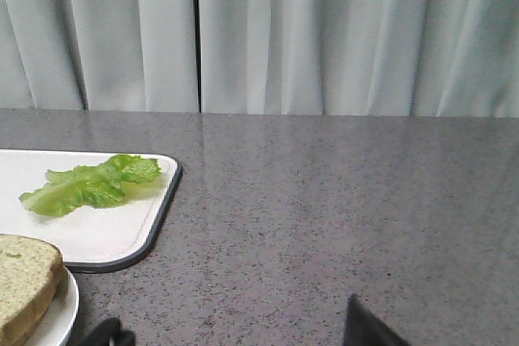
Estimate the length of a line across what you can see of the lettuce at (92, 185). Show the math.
Physical size ≈ 15.0 cm
Edge pixels: (21, 202), (159, 170)
Size in the image = √((159 - 21)² + (202 - 170)²) = 142 px
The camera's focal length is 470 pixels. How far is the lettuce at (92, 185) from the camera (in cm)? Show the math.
Depth = focal length · physical size / size in the image = 470 · 15.0 / 142 = 49.6 cm
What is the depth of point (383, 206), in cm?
52.5
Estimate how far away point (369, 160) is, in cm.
62.6
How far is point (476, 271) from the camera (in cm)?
42.5
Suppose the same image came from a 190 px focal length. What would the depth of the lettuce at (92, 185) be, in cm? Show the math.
Depth = focal length · physical size / size in the image = 190 · 15.0 / 142 = 20.1 cm
